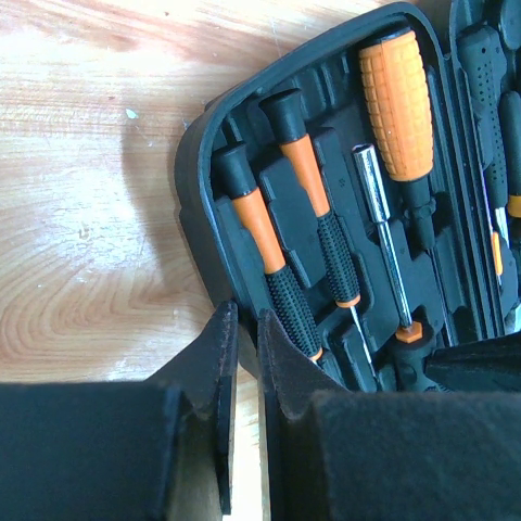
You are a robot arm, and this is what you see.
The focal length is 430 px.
After a horizontal flip (left swapped with right), which half of the image would the thick orange handle at (393, 76) be in, left or right?
left
Filling the blank in 'the thick orange handle at (393, 76) is to the ___ of the large orange-handled screwdriver at (229, 160)', which word makes it true, right or left?
right
